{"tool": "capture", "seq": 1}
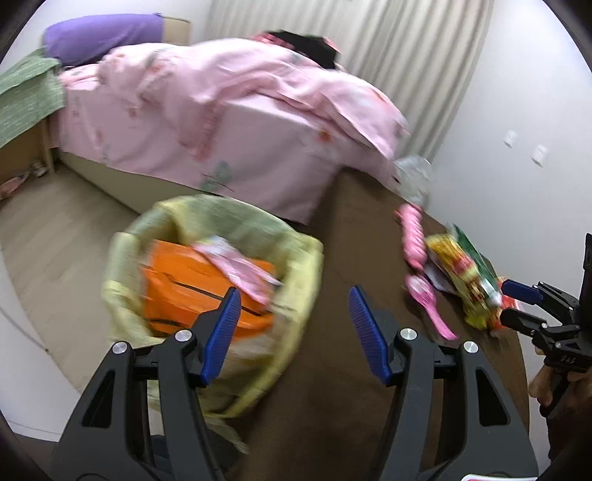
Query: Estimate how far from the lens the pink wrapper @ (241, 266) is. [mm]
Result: 240
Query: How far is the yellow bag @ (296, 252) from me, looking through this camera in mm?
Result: 252
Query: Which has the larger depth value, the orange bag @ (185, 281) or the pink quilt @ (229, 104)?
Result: pink quilt
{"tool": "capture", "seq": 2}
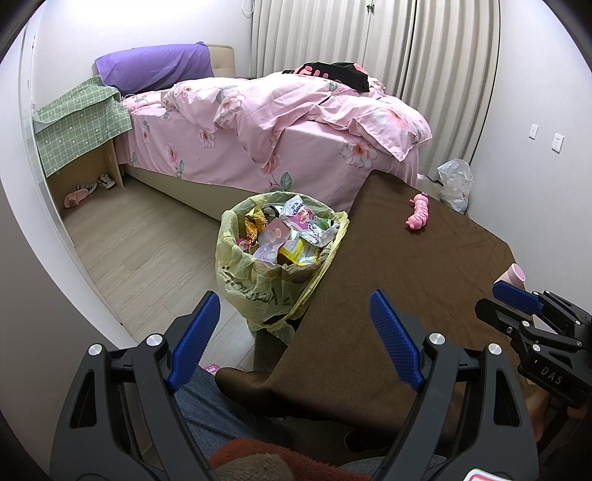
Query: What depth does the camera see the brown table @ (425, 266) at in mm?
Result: 343
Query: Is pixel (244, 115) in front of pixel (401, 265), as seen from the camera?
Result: No
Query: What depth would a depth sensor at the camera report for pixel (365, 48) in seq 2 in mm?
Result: 1594
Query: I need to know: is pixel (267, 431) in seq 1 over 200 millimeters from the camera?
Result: No
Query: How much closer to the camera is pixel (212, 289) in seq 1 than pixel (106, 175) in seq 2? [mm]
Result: 1104
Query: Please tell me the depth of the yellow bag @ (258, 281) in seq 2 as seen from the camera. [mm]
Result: 313
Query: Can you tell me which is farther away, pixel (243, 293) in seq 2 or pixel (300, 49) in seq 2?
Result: pixel (300, 49) in seq 2
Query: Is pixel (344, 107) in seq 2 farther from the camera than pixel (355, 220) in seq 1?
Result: Yes
